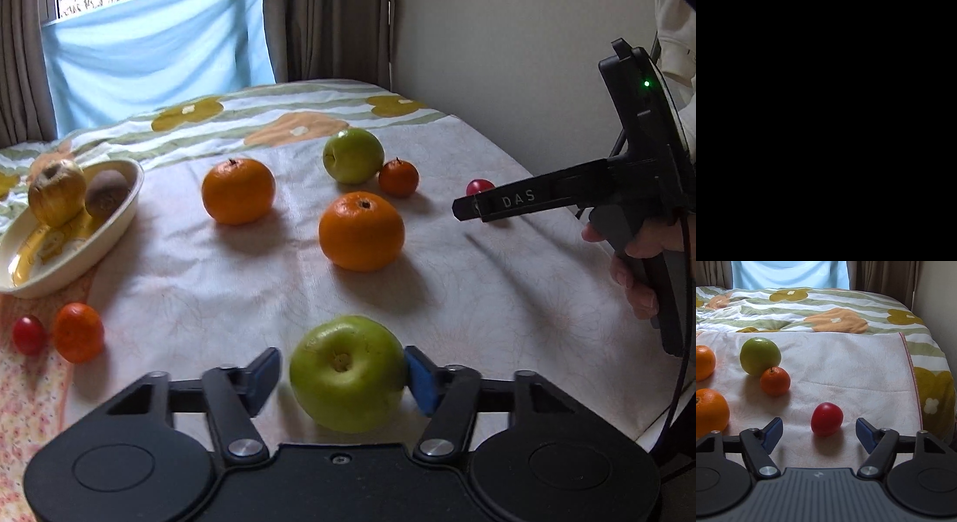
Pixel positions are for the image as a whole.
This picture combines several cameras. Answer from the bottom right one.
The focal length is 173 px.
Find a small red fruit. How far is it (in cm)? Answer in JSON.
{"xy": [826, 419], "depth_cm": 15.7}
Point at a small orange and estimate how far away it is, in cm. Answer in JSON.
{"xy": [775, 381], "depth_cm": 19.2}
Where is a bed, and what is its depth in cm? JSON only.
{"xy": [793, 305], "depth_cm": 89.1}
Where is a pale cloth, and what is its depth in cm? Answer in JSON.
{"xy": [839, 367], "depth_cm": 24.0}
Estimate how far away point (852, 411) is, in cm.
18.6
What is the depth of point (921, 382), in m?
0.437
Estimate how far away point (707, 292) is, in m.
1.170
